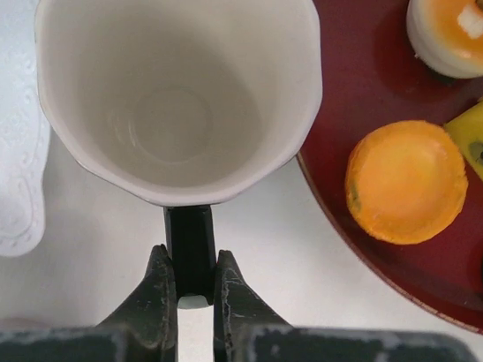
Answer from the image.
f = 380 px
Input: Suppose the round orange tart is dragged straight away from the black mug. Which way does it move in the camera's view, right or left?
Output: Right.
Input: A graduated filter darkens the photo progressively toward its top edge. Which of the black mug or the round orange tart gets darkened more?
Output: The black mug.
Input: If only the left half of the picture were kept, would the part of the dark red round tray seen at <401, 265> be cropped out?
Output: Yes.
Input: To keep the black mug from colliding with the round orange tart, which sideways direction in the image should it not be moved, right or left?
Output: Right.
